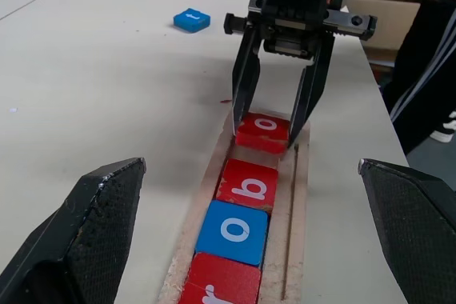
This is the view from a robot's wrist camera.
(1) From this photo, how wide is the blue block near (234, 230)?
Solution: Approx. 31 millimeters.
